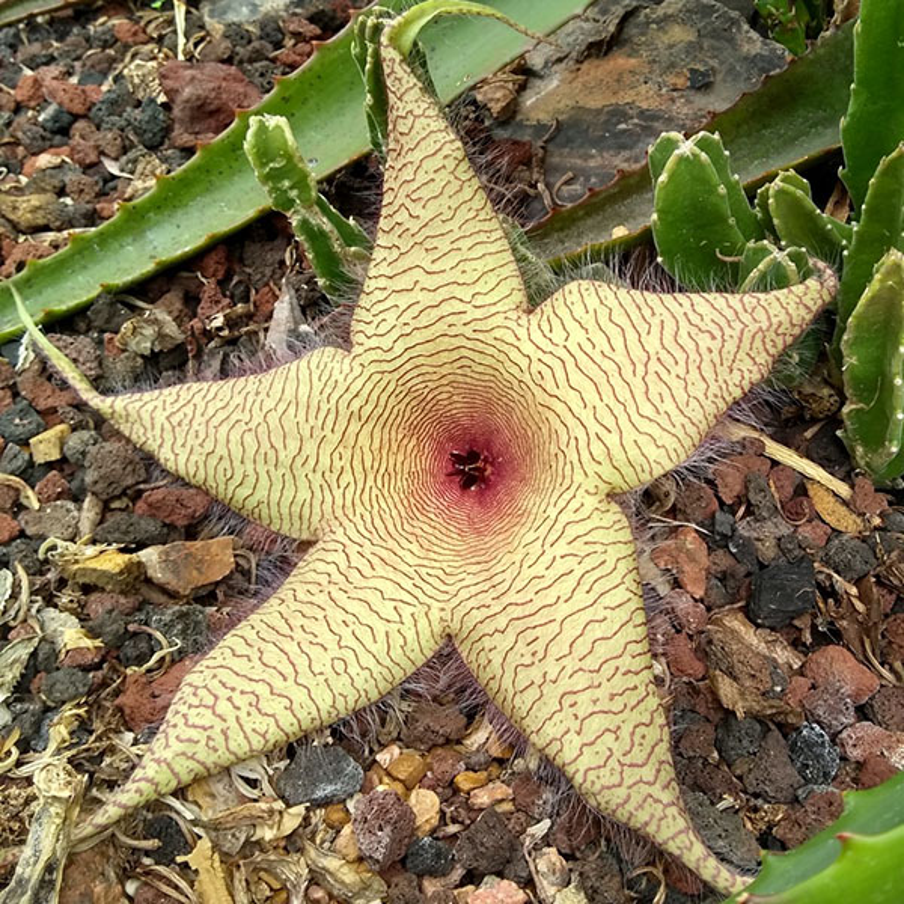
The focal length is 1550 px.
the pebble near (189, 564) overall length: 30 millimetres
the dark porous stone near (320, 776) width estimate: 18 millimetres
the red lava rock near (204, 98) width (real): 31 millimetres
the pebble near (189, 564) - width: 18 millimetres
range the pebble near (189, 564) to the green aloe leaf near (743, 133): 248 millimetres
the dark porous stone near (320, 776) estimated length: 28 millimetres
